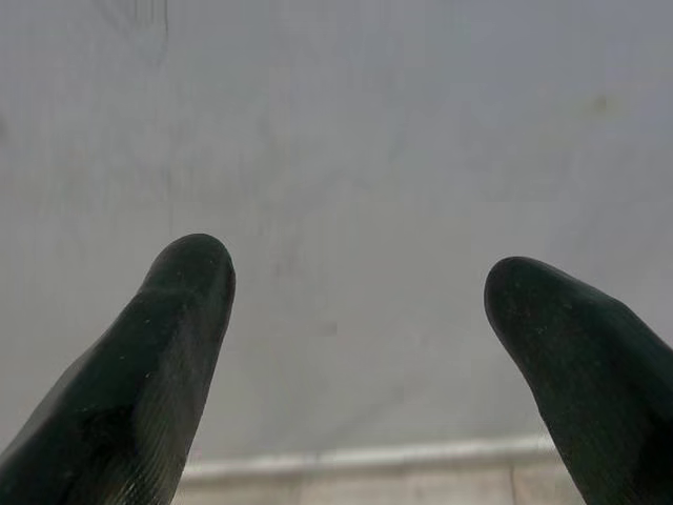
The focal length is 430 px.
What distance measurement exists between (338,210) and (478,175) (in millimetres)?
100

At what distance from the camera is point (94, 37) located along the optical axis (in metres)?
0.213

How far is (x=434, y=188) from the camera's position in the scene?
0.979 ft

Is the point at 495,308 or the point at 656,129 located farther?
the point at 656,129

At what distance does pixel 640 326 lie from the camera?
2.78 inches

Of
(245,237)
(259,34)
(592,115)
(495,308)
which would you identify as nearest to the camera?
(495,308)

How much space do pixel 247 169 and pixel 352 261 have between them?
11.5cm

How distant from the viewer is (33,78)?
0.225 meters

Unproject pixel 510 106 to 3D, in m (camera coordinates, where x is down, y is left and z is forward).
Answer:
(-0.088, -0.103, 0.257)

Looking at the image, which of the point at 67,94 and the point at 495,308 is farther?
the point at 67,94

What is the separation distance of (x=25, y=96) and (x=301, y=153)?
152 millimetres

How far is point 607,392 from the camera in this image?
0.065 meters

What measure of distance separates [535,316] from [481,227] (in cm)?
25.4

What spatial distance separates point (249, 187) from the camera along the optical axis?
0.287m

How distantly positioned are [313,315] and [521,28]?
0.893ft

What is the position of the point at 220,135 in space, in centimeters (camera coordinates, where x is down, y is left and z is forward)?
(-7.1, 7.1, 25.7)

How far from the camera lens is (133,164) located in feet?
0.876

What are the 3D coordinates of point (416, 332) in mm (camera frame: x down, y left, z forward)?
(79, -78, 428)

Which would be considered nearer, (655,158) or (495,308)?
(495,308)

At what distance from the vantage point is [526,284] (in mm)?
92

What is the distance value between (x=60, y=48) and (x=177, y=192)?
0.324 feet

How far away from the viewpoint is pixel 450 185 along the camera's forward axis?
29.7cm

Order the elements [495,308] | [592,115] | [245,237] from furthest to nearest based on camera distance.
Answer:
1. [245,237]
2. [592,115]
3. [495,308]
